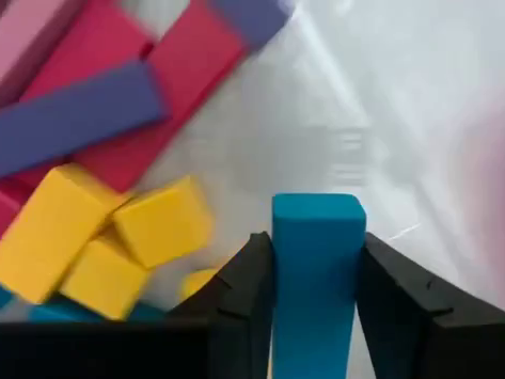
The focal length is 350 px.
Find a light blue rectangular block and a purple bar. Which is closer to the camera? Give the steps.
Light blue rectangular block: pixel (317, 266), depth ≈ 10.0 cm
Purple bar: pixel (68, 117), depth ≈ 14.6 cm
Comparison: 10.0 < 14.6
Answer: light blue rectangular block
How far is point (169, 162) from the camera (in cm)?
17.6
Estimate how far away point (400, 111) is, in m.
0.18
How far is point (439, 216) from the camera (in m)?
0.19
